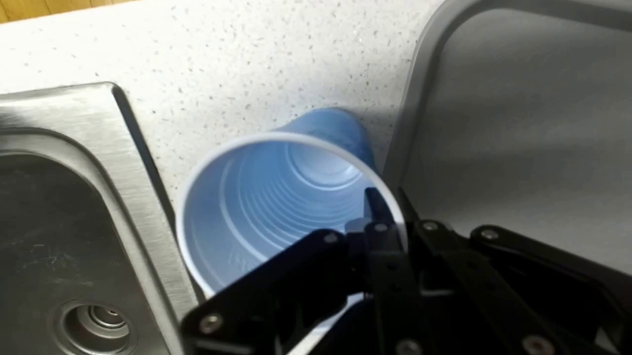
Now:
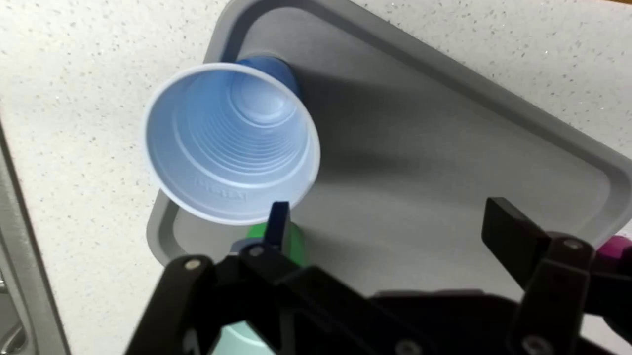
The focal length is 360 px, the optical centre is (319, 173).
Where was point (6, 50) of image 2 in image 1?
[183, 154]
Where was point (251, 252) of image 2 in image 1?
on the gripper
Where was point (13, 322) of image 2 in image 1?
out of view
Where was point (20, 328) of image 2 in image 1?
out of view
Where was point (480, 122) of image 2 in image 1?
out of view
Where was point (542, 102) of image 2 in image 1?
out of view
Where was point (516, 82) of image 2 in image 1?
out of view
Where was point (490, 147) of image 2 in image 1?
out of view
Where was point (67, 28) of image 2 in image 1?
[243, 113]
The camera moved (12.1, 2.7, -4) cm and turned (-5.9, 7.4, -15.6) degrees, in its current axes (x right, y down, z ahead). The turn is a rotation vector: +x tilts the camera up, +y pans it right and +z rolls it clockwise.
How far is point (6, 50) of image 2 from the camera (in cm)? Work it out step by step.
Same point in image 1: (183, 154)
Lens distortion: small
With the camera's turn undone = (183, 154) rotated by (5.9, -7.4, 15.6) degrees = (141, 69)
Parallax in x = 141 - 6 = 135 px
Pixels from centre = 141 - 319 = -178 px
Depth = (focal length * move right - pixels from centre * move ahead) / parallax = (360 * 12.1 - (-178) * (-4)) / 135 = (4356 - 712) / 135 = 3644 / 135 = 27.0 cm
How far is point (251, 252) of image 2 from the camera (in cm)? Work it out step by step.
Same point in image 1: it moves with the camera, so can't triangulate
Estimated depth ~ 11.1 cm
